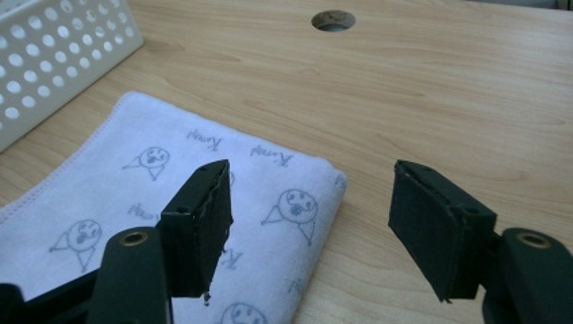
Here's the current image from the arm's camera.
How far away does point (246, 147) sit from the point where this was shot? 18.0 cm
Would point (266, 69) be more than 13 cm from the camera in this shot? yep
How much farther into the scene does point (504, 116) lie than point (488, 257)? 15.6 cm
